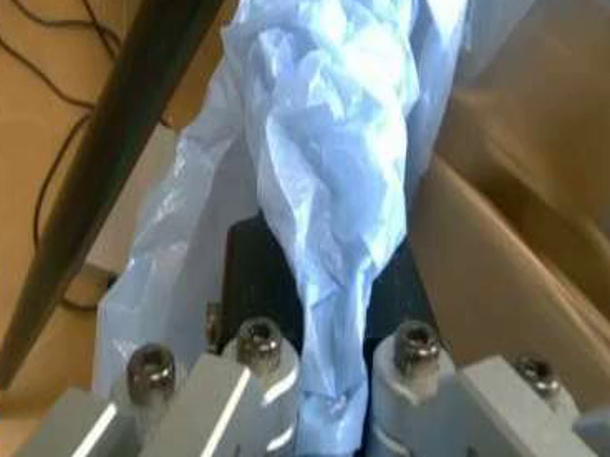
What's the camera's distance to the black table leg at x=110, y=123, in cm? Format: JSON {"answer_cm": 40.3}
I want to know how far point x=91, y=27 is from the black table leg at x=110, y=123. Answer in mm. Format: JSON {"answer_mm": 739}
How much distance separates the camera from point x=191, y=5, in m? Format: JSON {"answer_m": 0.329}
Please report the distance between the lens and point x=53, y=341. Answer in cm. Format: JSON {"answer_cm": 82.0}
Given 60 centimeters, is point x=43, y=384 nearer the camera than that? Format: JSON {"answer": false}
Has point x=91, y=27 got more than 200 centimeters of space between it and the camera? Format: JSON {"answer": false}
